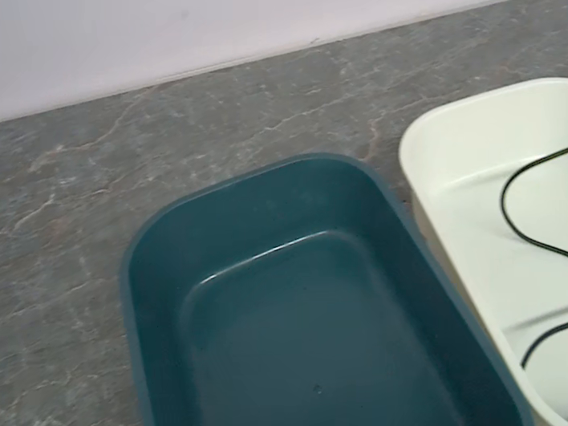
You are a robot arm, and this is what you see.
- Which of these two is further from the camera: point column 505, row 148, point column 539, row 292?
- point column 505, row 148
- how far away is point column 470, row 168 from the camera in this shot
Roughly is fine.
- approximately 399 millimetres
- How far from the camera would you say point column 39, row 248 is? Roughly is fine.
- approximately 452 millimetres
- What's the as-the-crow-flies distance from point column 39, row 248 to point column 89, row 230? Roughly is fine.
- approximately 38 millimetres
- Give me the depth of point column 372, row 213. Roughly is fine.
- approximately 351 millimetres
- What is the distance between the camera and point column 94, row 252? Roughly is fine.
- approximately 437 millimetres
- How far apart, point to point, are point column 372, row 213 and point column 470, row 168? Roughly is fine.
- approximately 103 millimetres
- Less than 800 millimetres between the lens and point column 89, row 230? Answer yes or no.
- yes
